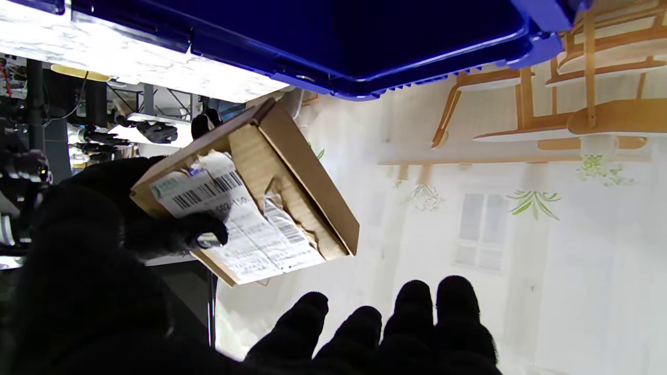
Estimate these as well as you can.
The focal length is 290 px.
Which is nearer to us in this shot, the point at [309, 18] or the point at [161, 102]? The point at [309, 18].
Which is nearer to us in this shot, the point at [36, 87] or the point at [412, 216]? The point at [412, 216].
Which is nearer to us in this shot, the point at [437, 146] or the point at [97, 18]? The point at [97, 18].
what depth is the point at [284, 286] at 83.9 cm.
